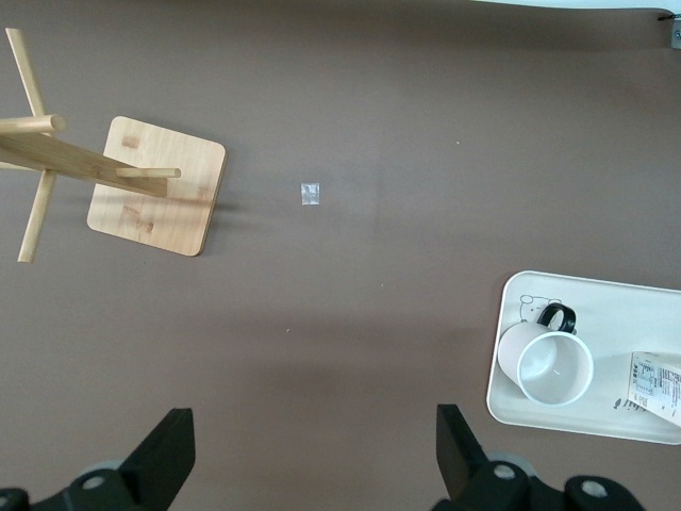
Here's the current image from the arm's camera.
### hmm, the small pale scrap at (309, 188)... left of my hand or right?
That's left.

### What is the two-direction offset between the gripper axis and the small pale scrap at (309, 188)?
You'd move 3.9 centimeters left and 12.4 centimeters up.

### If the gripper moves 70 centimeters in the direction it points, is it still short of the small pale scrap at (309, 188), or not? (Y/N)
N

